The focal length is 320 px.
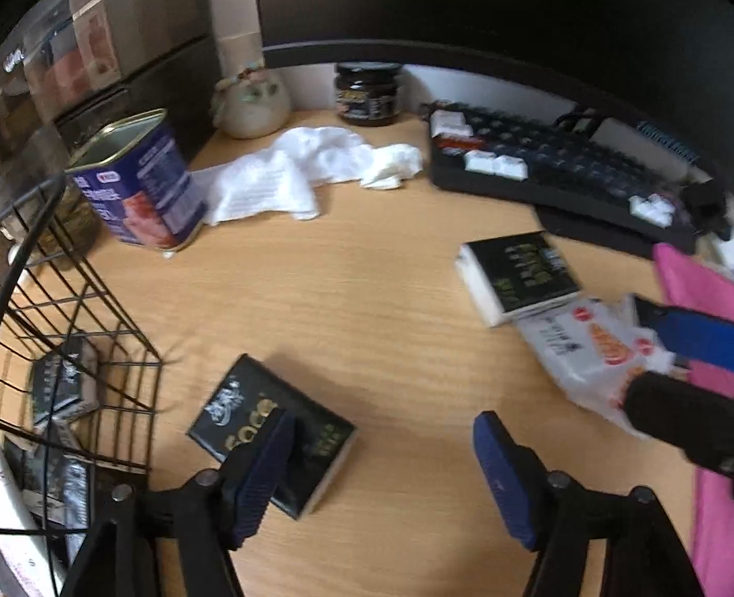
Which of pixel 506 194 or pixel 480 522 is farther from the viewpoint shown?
pixel 506 194

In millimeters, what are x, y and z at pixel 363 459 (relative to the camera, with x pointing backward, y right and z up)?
(-128, -2, -70)

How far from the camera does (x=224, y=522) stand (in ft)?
0.188

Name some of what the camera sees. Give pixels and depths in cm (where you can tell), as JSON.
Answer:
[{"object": "blue tin can", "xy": [142, 190], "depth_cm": 14.7}, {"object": "dark jar", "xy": [368, 91], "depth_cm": 24.8}, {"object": "wire basket", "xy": [17, 267]}, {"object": "crumpled white cloth", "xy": [302, 174], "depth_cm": 20.1}]

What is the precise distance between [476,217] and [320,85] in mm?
223

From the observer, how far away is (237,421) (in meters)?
0.116

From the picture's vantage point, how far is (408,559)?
0.102 meters

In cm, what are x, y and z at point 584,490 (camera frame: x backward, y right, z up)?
(-5.9, 5.8, -5.0)

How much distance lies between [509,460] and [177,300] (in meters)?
0.192

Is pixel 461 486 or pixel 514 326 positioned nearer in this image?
pixel 461 486

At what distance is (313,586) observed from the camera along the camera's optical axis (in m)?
0.095

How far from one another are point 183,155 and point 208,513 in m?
0.303

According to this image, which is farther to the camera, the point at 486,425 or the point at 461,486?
the point at 461,486

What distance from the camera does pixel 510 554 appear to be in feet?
0.327

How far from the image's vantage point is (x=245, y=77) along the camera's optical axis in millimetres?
222

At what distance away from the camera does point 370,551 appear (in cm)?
10.5

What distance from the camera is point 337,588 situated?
3.72 inches

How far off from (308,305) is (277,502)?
3.99 inches
